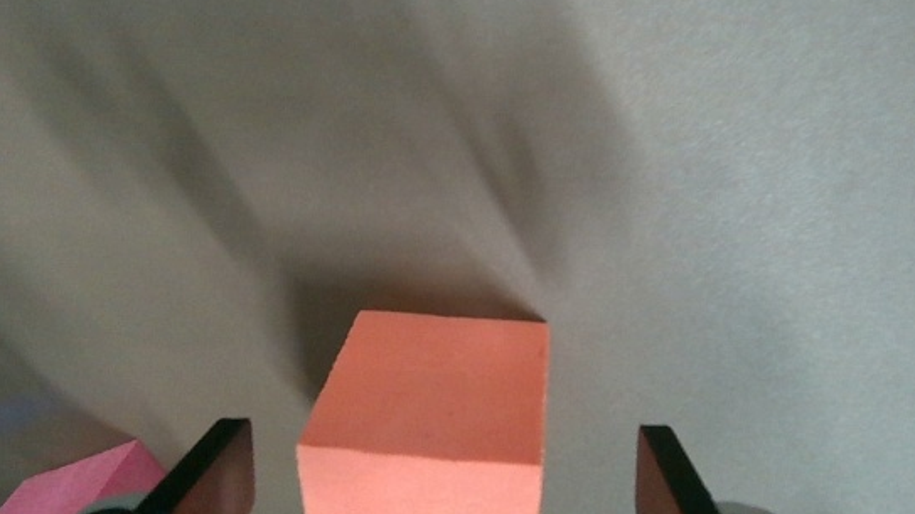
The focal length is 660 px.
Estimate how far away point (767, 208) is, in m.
0.184
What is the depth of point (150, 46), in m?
0.180
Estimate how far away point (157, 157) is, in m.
0.194
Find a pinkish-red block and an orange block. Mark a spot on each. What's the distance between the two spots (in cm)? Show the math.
Pinkish-red block: pixel (49, 499), depth ≈ 23.6 cm
Orange block: pixel (420, 444), depth ≈ 15.9 cm
Gap in the image plane ≈ 15.1 cm
Depth gap = 23.6 − 15.9 = 7.7 cm
Straight-line distance = √(gap in the image plane² + depth gap²) = √(15.1² + 7.7²) = 16.9 cm
